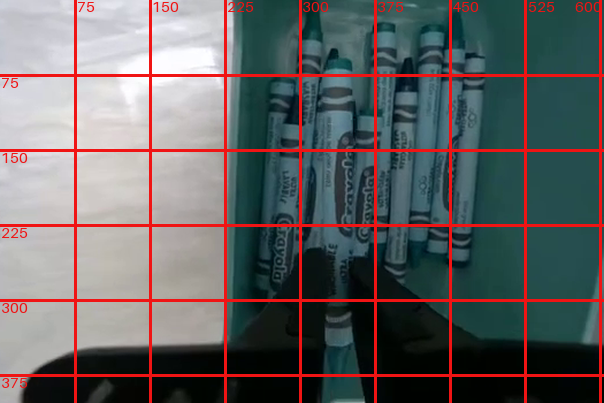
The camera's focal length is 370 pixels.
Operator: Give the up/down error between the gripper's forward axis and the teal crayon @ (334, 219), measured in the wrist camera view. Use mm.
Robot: 9 millimeters up.
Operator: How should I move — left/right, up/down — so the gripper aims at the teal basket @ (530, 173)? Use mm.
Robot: 65 millimeters to the right and 23 millimeters up.
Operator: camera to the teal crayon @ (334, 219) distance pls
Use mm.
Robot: 123 millimeters.
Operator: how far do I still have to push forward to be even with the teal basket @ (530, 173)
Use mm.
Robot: 24 millimeters.
